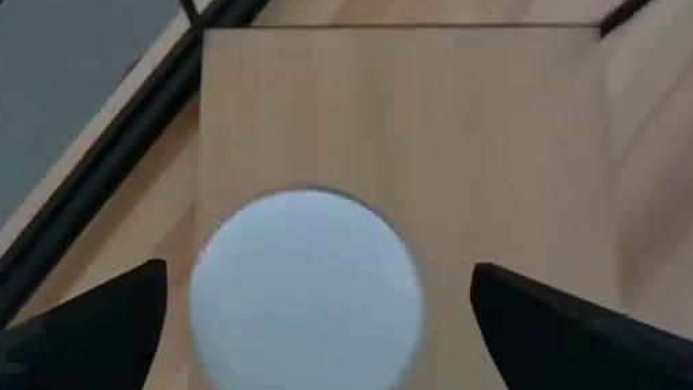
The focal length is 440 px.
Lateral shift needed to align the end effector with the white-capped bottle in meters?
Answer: About 0.006 meters to the left.
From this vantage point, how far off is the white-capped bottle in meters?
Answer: It's roughly 0.090 meters from the lens.
